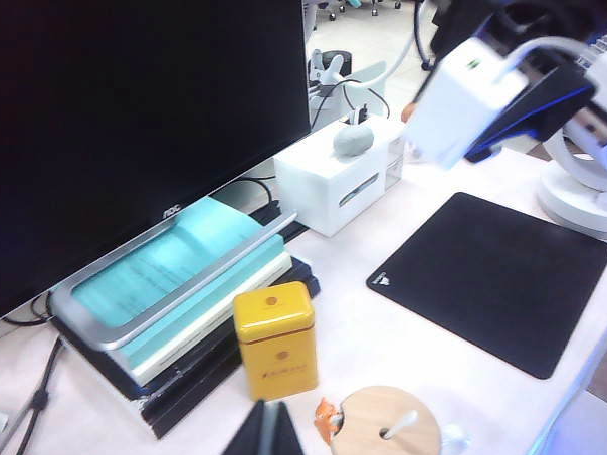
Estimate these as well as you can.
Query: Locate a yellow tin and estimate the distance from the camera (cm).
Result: x=277, y=342, 49.2 cm
